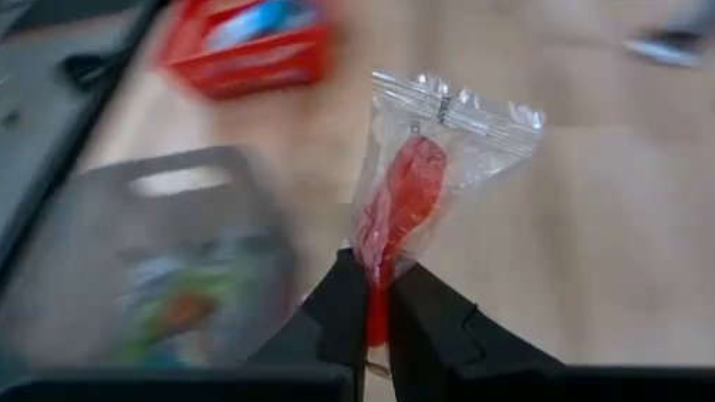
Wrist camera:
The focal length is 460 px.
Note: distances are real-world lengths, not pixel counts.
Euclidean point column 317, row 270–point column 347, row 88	16 centimeters
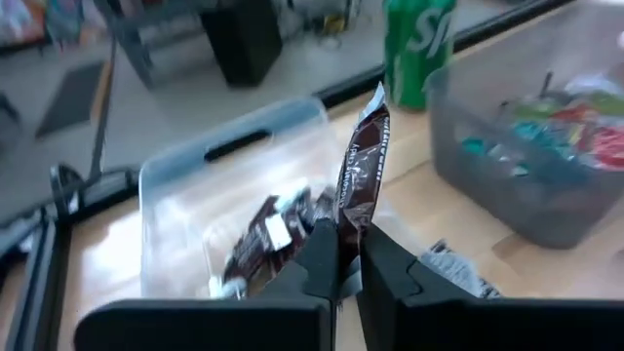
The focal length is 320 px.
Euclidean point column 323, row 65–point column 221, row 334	241 centimeters
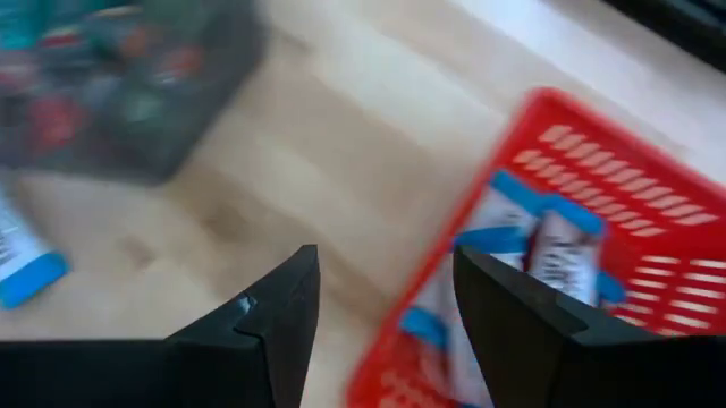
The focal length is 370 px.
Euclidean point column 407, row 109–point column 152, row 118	14 centimeters
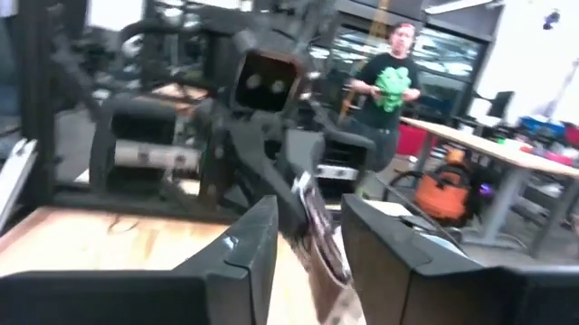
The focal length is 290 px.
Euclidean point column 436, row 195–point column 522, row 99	213 centimeters
